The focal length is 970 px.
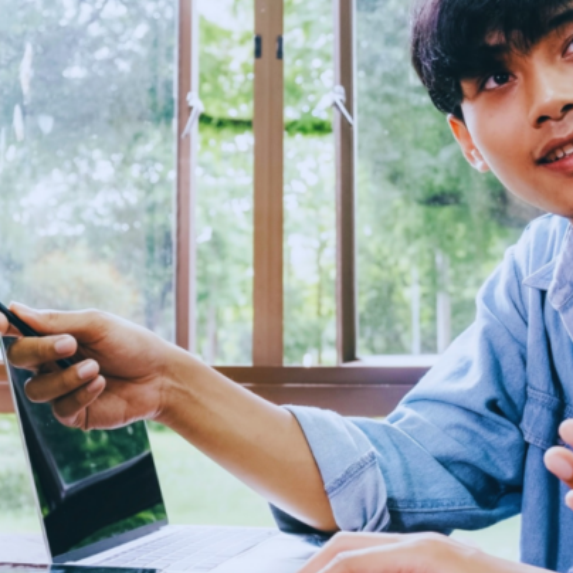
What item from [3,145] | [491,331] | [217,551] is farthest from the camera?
[3,145]

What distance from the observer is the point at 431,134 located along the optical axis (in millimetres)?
2151

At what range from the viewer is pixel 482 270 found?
2.16 metres

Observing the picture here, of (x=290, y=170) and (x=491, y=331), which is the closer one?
(x=491, y=331)

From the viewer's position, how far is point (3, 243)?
81.7 inches

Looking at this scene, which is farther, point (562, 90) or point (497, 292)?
point (497, 292)

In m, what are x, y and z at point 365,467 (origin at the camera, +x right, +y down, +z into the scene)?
(0.10, 0.22, 1.21)

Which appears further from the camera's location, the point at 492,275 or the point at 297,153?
the point at 297,153

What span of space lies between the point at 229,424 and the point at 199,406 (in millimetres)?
44

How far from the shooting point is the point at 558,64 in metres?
1.23

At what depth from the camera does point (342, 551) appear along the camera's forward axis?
0.79m

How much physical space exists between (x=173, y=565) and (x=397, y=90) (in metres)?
1.43

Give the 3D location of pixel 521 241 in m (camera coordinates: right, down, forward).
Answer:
(0.34, -0.07, 1.47)

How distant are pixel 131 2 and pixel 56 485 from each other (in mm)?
1444

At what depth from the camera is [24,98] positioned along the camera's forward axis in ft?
6.85

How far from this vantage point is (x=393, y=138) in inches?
85.1

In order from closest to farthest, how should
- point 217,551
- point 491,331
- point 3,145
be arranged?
point 217,551
point 491,331
point 3,145

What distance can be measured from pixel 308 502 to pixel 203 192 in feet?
3.96

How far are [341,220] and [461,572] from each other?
1433mm

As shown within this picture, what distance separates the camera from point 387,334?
2162mm

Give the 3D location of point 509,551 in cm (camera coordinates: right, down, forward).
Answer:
(53, 63, 237)

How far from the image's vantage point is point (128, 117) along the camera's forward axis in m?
2.12

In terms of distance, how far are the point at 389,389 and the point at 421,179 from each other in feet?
1.54
